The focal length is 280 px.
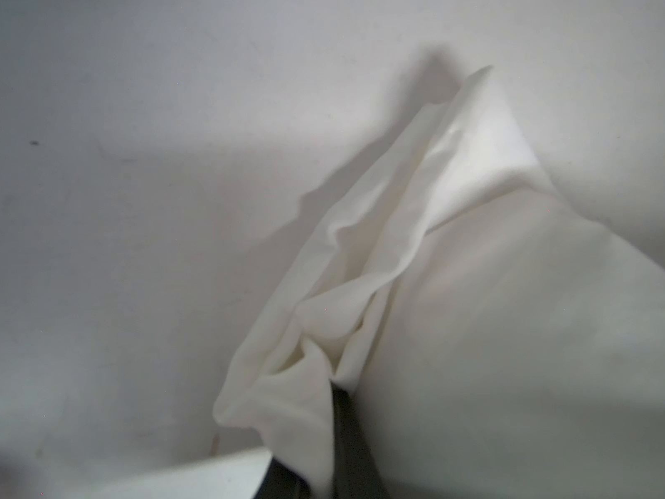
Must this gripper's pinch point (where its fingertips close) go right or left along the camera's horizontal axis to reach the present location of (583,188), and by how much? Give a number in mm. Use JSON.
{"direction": "right", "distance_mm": 90}

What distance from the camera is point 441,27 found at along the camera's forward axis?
3.42 inches

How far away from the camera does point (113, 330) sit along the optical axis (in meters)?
0.083

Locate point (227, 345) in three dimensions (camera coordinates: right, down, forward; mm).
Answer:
(-34, 29, 90)

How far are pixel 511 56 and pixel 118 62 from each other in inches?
4.69

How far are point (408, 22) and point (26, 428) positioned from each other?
16.2 centimetres

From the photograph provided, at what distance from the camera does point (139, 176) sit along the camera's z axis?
0.079m

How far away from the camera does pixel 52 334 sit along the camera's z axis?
80mm

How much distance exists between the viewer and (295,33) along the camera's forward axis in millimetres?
81

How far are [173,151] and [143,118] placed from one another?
1.1cm

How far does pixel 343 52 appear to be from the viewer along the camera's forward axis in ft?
0.273

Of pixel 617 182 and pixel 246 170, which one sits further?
pixel 617 182

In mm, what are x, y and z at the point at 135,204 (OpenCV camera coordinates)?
(-57, -12, 79)

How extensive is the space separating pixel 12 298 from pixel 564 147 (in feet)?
0.581

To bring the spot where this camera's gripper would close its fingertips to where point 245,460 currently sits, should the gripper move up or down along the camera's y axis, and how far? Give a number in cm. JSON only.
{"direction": "down", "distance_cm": 2.0}

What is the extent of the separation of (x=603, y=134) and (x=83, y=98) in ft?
0.549

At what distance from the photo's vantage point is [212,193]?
0.083 meters

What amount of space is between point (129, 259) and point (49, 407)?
0.048 metres

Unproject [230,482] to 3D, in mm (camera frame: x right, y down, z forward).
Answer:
(-35, 76, 97)

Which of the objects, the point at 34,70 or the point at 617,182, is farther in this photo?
the point at 617,182

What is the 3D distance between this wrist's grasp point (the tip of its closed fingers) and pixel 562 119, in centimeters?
12.2

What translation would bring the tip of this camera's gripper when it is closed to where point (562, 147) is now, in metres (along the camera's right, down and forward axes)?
(0.081, -0.082, 0.001)

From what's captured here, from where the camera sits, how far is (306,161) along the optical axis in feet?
0.281

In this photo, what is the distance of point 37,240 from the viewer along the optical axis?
7.6 centimetres
